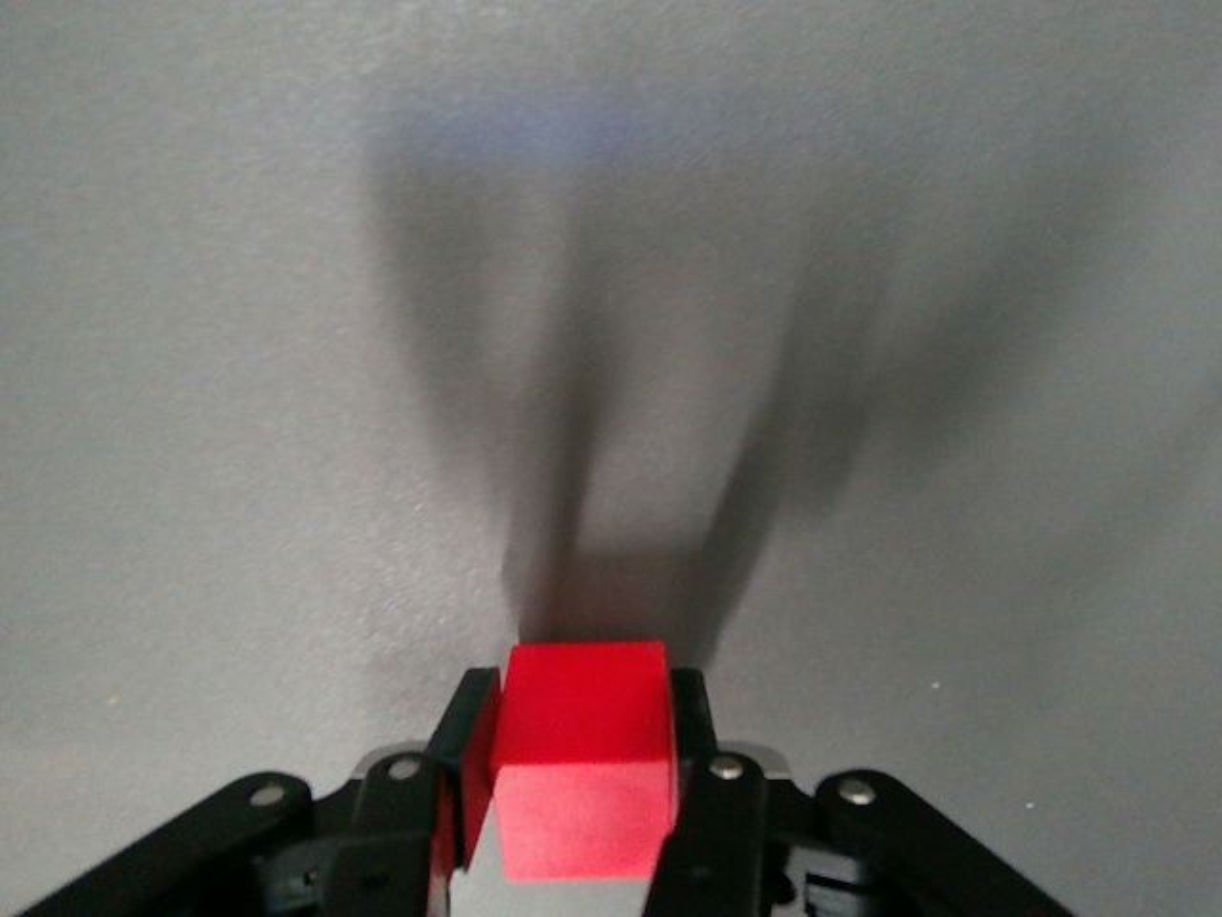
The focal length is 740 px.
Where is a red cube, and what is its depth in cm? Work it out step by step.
Position in the image: (583, 746)
Endpoints: (581, 645), (586, 880)
Apparent span = √((586 - 581)² + (880 - 645)²) = 235 px
Actual span ≈ 4.5 cm
Depth = focal length × actual span / apparent span = 740 × 4.5 / 235 = 14.2 cm
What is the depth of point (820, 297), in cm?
13.9
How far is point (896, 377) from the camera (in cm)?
14.7
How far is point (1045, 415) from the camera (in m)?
0.151
